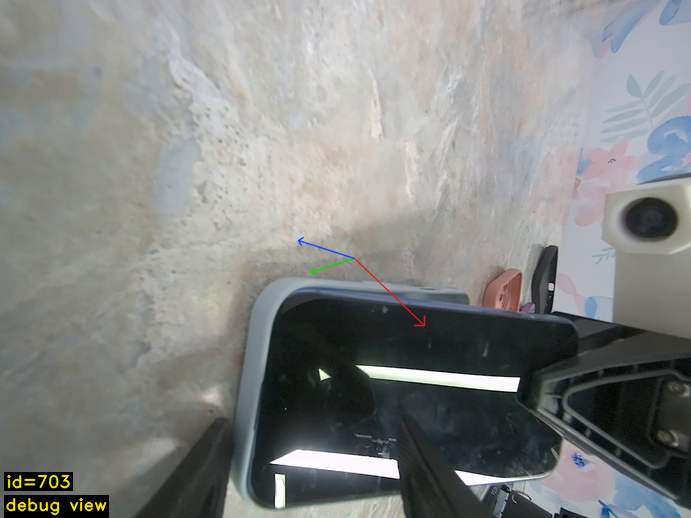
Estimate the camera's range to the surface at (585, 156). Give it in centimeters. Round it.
61

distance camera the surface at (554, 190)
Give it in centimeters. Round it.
45

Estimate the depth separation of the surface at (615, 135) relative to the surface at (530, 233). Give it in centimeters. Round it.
21

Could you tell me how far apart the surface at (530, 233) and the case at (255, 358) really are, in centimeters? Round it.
39

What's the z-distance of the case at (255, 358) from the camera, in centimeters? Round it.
9

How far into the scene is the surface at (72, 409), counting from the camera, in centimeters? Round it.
6

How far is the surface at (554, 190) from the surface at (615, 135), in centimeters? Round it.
27

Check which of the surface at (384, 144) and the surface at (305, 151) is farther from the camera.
surface at (384, 144)

